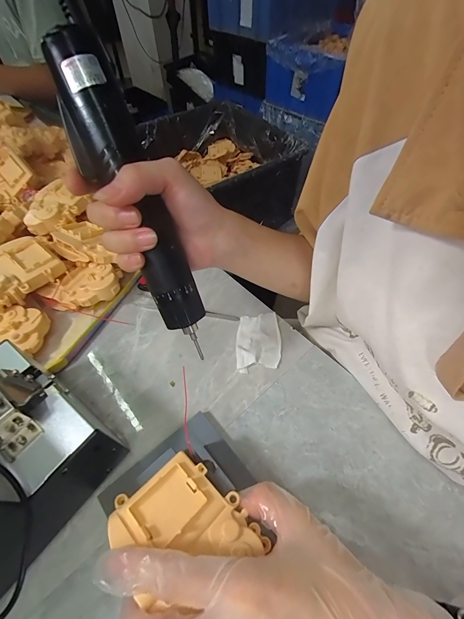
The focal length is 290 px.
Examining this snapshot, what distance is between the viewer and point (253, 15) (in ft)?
4.35

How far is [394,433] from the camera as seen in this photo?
27.4 centimetres

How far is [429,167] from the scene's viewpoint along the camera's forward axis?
0.519 feet

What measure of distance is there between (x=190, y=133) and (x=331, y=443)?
974mm

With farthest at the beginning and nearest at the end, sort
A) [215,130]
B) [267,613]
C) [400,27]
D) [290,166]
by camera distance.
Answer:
[215,130] → [290,166] → [400,27] → [267,613]

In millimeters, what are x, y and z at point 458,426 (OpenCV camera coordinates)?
(151, 78, 195)

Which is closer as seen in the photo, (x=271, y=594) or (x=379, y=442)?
(x=271, y=594)

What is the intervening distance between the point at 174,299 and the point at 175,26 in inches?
110.14

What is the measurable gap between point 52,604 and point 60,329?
24.5 cm

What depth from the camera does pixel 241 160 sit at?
35.86 inches

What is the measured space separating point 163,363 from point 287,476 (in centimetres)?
16.7

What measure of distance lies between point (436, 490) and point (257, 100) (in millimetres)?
1726

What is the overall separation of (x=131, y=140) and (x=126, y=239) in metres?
0.78

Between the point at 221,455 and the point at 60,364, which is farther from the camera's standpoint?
the point at 60,364

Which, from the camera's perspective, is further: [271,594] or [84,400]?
[84,400]

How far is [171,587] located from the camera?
14.6cm

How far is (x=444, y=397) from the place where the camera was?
19.8 centimetres

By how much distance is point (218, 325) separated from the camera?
1.158ft

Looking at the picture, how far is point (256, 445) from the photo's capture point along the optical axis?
27.3cm

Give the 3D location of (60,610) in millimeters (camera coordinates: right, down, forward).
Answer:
(-125, 220, 213)

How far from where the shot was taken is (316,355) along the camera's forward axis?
12.86 inches

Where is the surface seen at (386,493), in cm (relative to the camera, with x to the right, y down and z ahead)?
(13.1, 15.6, 24.9)

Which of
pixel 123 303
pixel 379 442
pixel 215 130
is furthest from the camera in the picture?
pixel 215 130
